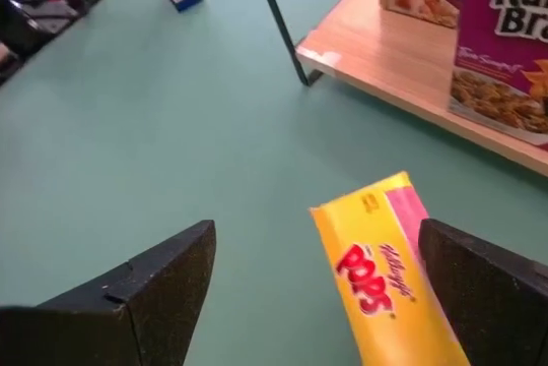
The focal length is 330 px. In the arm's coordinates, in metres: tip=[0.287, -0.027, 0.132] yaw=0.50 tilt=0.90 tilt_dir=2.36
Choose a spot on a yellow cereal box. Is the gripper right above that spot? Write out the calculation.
Yellow cereal box: at (369, 222)
Going straight down, the gripper lands at: (340, 253)
Error right in the picture ≈ 0.012 m
Error up in the picture ≈ 0.012 m
Picture right, in the arm's axes = (cos(yaw), sin(yaw)) = (cos(0.50), sin(0.50)) = (0.878, 0.479)
Picture up, in the arm's axes = (-sin(yaw), cos(yaw)) = (-0.479, 0.878)
Move = error right × picture right + error up × picture up = 0.012 × (0.878, 0.479) + 0.012 × (-0.479, 0.878) = (0.005, 0.016) m
New position = tip + move = (0.287, -0.027) + (0.005, 0.016) = (0.292, -0.011) m
Length of the move = √(0.005² + 0.016²) = 0.017 m
Lined up (within 0.02 m)? 0.017 < 0.02, so yes
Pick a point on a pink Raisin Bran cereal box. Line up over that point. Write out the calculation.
Pink Raisin Bran cereal box: at (536, 77)
Going straight down, the gripper lands at: (340, 253)
Error right in the picture ≈ 0.096 m
Error up in the picture ≈ 0.084 m
Picture right, in the arm's axes = (cos(yaw), sin(yaw)) = (cos(0.50), sin(0.50)) = (0.878, 0.479)
Picture up, in the arm's axes = (-sin(yaw), cos(yaw)) = (-0.479, 0.878)
Move = error right × picture right + error up × picture up = 0.096 × (0.878, 0.479) + 0.084 × (-0.479, 0.878) = (0.044, 0.120) m
New position = tip + move = (0.287, -0.027) + (0.044, 0.120) = (0.331, 0.093) m
Length of the move = √(0.044² + 0.120²) = 0.128 m
Lined up before moving (within 0.02 m)? 0.128 ≥ 0.02, so no
